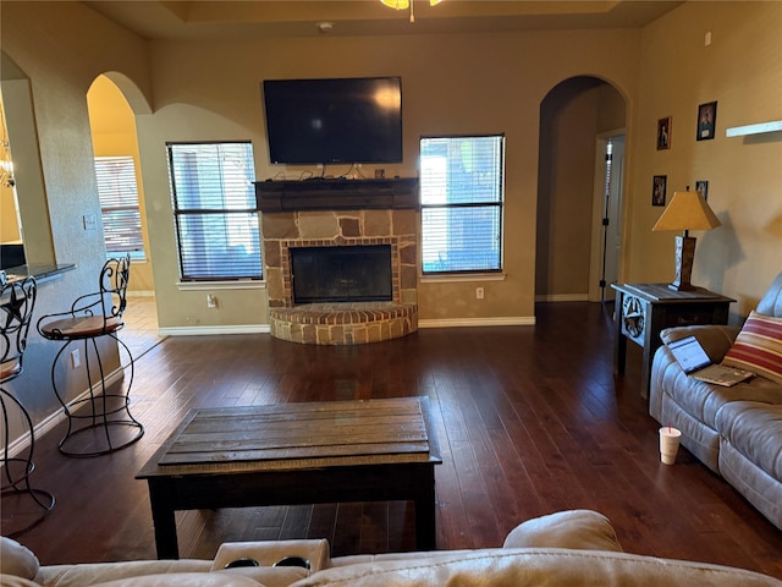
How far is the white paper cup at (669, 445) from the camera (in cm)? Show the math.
Opposite edges: (669, 426), (669, 465)
Real span ≈ 20.2 cm
Span in the image = 465 - 426 = 39 px
Focal length ≈ 520 px
Distance from the camera = focal length × real span / span in the image = 520 × 20.2 / 39 = 269.3 cm
